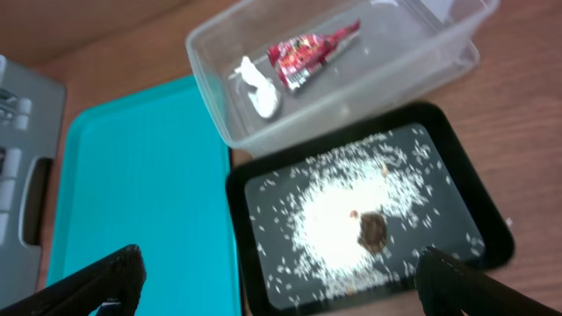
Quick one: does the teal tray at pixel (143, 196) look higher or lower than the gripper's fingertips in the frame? Higher.
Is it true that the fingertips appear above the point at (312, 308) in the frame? Yes.
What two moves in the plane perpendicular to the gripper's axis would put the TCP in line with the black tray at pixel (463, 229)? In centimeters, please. Right 20.0 cm, down 12.9 cm.
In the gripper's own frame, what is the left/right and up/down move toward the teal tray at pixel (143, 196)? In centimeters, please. Left 20.8 cm, down 16.4 cm.
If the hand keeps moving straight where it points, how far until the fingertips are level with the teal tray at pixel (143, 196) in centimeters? 29.6 cm.
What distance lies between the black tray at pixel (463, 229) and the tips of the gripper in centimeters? 29.7 cm.
